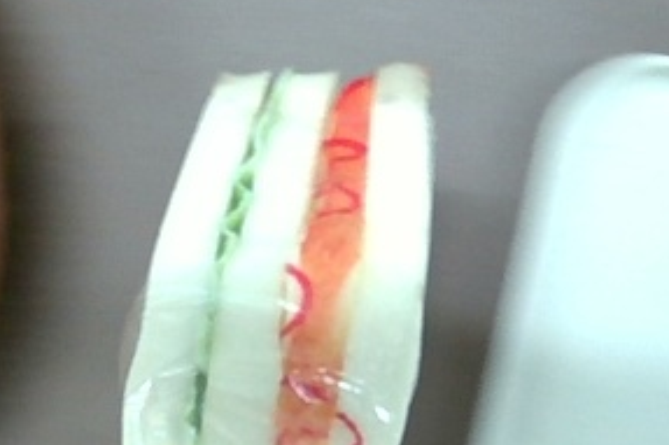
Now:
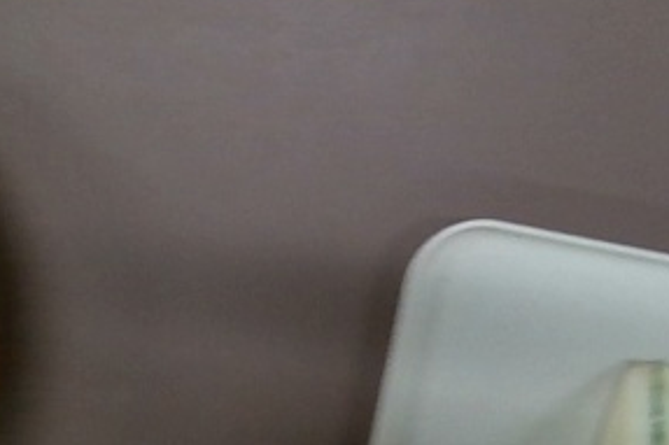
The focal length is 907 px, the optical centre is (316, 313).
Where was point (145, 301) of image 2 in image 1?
hidden
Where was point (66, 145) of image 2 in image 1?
out of view
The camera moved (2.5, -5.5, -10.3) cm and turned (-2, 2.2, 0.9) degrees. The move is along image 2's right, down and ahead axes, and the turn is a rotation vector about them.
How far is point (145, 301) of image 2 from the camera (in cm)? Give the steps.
Same point in image 1: hidden, so can't triangulate
Depth by eye ≈ 42.6 cm
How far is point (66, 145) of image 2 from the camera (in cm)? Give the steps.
Same point in image 1: out of view, so can't triangulate
Depth by eye ≈ 41.4 cm
